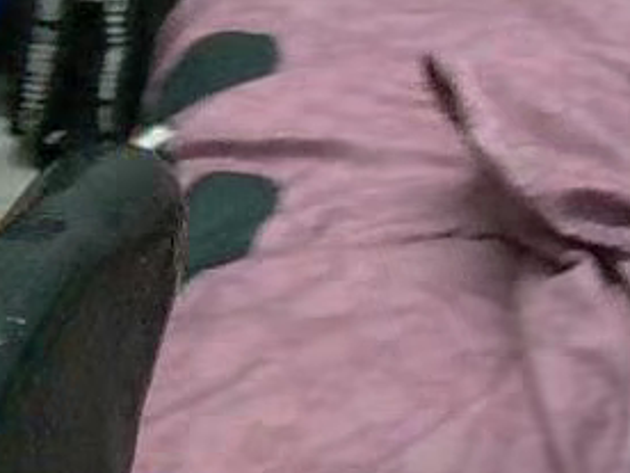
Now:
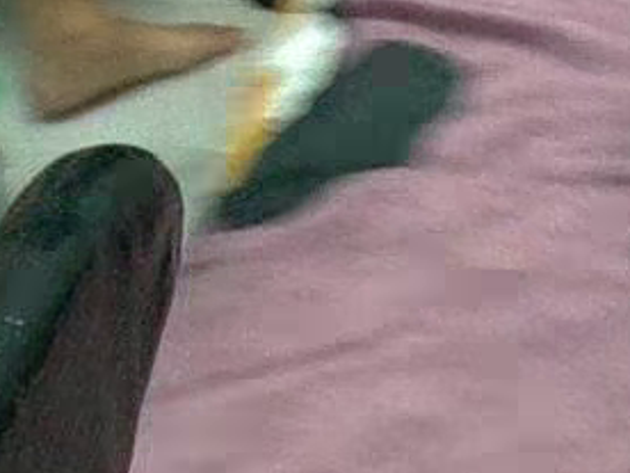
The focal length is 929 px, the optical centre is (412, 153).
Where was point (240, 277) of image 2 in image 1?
hidden
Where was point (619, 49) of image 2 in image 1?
[393, 149]
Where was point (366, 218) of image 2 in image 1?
[212, 301]
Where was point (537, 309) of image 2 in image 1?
[352, 337]
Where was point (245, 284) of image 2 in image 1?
hidden
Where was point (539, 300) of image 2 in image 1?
[353, 331]
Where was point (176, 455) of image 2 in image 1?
out of view
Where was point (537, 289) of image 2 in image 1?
[351, 323]
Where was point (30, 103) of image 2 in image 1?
out of view
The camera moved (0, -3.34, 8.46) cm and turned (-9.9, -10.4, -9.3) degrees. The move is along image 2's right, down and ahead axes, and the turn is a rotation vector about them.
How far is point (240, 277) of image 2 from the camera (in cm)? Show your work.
Match in image 1: hidden, so can't triangulate
Depth ≈ 28.3 cm
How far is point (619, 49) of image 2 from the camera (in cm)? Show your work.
Match in image 1: (393, 149)
Lens distortion: small
Corrected for the turn = (393, 149) rotated by (9.9, 10.4, 9.3) degrees = (578, -3)
Disparity in y = -3 − 49 = -52 px
Pixels from centre = -3 − 153 = -156 px
Depth = (focal length × move down − pixels from centre × move ahead) / disparity = (929 × (-3.34) − (-156) × 8.46) / (-52) = (-3102.86 − (-1319.76)) / (-52) = -1783.1 / (-52) = 34.3 cm
